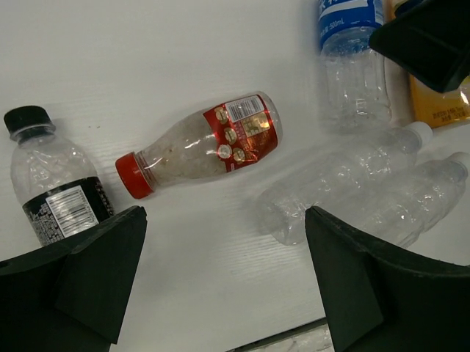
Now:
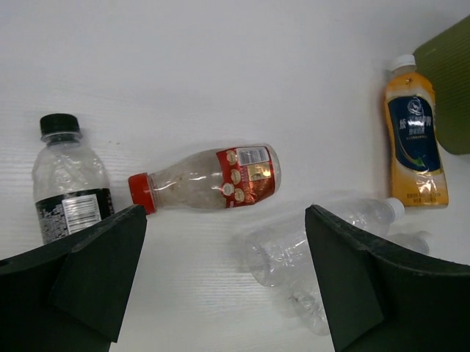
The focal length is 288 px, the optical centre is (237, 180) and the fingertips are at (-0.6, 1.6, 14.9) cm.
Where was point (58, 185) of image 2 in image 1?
[37, 183]
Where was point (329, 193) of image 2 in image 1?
[343, 131]
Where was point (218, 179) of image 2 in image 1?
[211, 142]
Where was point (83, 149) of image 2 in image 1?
[60, 141]
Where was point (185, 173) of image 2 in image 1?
[174, 143]
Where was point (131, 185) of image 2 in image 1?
[119, 168]
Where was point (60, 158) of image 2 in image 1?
[32, 155]
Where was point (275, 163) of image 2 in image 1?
[272, 111]
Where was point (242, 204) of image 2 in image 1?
[245, 165]
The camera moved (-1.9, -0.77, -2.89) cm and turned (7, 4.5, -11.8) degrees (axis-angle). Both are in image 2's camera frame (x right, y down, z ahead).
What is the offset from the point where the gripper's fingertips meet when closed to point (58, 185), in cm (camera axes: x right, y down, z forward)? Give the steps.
Match in image 1: (37, 183)
Lens distortion: small
With the camera's turn undone = (37, 183) rotated by (-7, -4.5, 11.8) degrees = (2, 173)
Shift in x = 2 − 58 = -56 px
Pixels from centre = 2 − 237 = -235 px
Depth = (focal length × move right − pixels from centre × move ahead) ÷ shift = (288 × (-1.9) − (-235) × (-2.89)) ÷ (-56) = (-547.2 − 679.15) ÷ (-56) = -1226.35 ÷ (-56) = 21.9 cm
Right of the camera = (x − centre x) × depth ÷ focal length = (58 − 237) × 21.9 ÷ 288 = -13.6 cm
Down from the camera = (y − centre y) × depth ÷ focal length = (185 − 180) × 21.9 ÷ 288 = 0.4 cm
Offset = (right, down, depth) − fingertips = (-13.6, 0.4, 21.9) − (-0.6, 1.6, 14.9) = (-13.0, -1.2, 7.0) cm
Between the fingers? no
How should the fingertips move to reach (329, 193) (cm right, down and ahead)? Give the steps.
Match in image 1: (343, 131)
Lens distortion: small
With the camera's turn undone = (343, 131) rotated by (-7, -4.5, 11.8) degrees = (321, 187)
Shift in x = 321 − 329 = -8 px, too small to triangulate
Depth ≈ 37.4 cm
Right of the camera = (x − centre x) × depth ÷ focal length = (329 − 237) × 37.4 ÷ 288 = 11.9 cm
Down from the camera = (y − centre y) × depth ÷ focal length = (193 − 180) × 37.4 ÷ 288 = 1.7 cm
Offset = (right, down, depth) − fingertips = (11.9, 1.7, 37.4) − (-0.6, 1.6, 14.9) = (12.5, 0.1, 22.5) cm
Between the fingers? no
